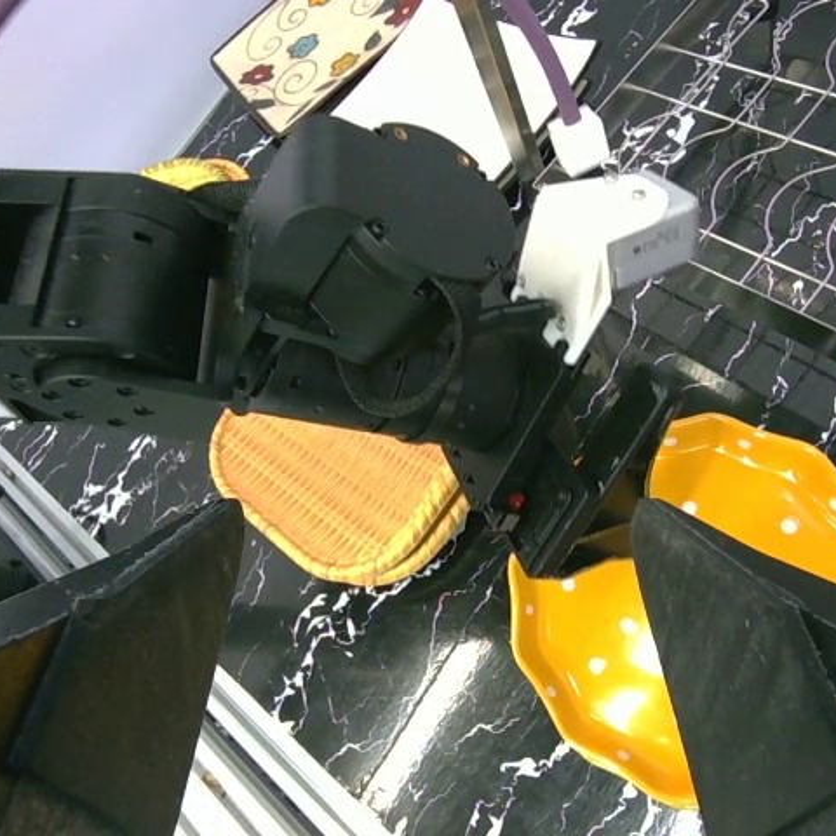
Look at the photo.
* **sideways alignment to the orange plate located at (768, 488):** 177 mm right
* **sensor-to-orange plate located at (768, 488) distance:** 365 mm
